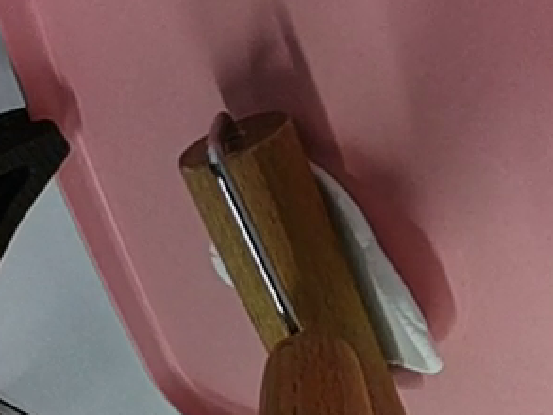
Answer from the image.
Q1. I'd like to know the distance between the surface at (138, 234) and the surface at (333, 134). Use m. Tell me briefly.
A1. Roughly 0.109 meters.

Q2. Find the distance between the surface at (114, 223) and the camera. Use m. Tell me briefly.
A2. 0.248 meters.

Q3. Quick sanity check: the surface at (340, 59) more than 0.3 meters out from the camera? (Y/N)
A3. N

